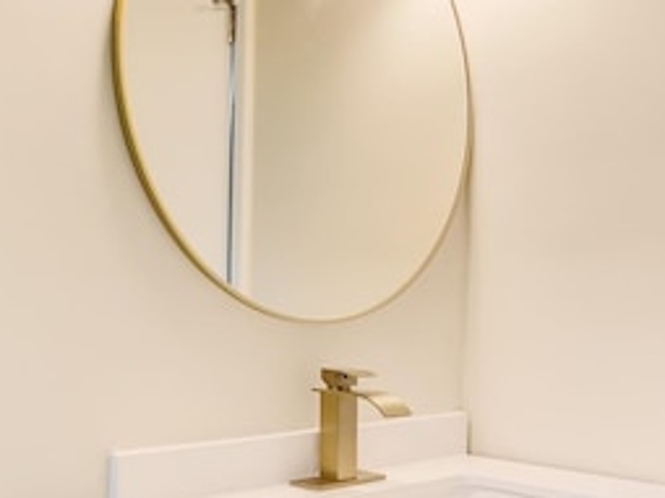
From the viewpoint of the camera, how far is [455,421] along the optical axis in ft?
5.26

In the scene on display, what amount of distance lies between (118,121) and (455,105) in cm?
70

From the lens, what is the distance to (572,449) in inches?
59.1

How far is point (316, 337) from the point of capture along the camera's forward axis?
140cm

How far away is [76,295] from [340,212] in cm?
50

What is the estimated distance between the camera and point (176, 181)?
3.97 feet

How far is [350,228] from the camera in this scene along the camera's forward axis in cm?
145

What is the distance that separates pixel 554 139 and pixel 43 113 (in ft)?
2.88

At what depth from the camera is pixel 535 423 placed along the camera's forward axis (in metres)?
1.55

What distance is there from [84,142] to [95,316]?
0.76ft

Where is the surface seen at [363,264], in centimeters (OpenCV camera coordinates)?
(5, 3, 147)

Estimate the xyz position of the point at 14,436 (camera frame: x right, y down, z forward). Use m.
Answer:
(-0.40, 0.23, 1.02)

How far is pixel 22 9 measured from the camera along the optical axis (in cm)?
107

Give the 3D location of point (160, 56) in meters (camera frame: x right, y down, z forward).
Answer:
(-0.24, -0.27, 1.20)

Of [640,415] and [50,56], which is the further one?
[640,415]

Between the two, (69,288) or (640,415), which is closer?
(69,288)

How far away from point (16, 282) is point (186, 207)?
0.28 metres

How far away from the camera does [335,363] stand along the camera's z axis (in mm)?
1422

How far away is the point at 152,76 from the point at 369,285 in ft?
1.67

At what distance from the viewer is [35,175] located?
107 centimetres
